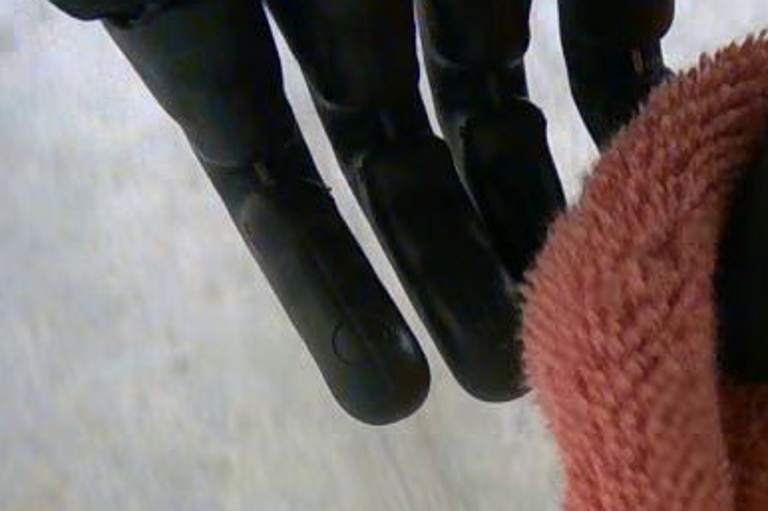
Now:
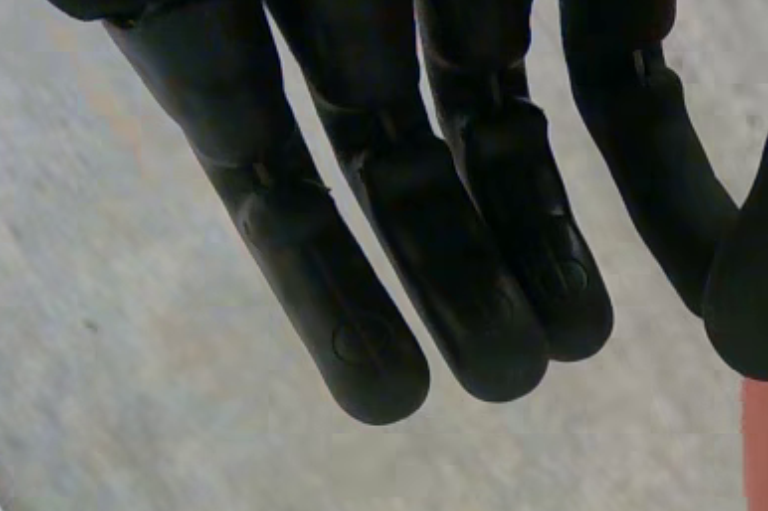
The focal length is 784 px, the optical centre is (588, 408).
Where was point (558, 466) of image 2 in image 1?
out of view
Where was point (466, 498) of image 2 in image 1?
out of view
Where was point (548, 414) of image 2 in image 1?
out of view
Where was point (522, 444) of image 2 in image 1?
out of view
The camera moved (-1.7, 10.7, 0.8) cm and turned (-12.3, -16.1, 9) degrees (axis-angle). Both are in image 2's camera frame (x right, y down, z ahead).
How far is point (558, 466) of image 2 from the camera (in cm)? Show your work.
In image 1: out of view, so can't triangulate
Estimated depth ~ 64.5 cm
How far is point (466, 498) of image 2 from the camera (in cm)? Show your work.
In image 1: out of view, so can't triangulate
Estimated depth ~ 63.5 cm
